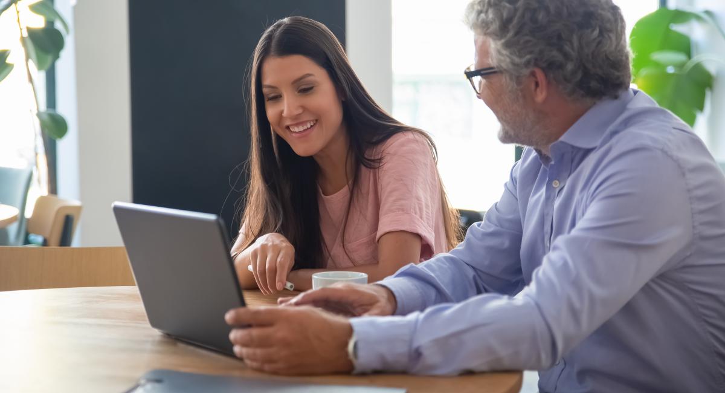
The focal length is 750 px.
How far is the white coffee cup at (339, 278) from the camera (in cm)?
143.9
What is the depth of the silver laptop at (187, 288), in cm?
114.8
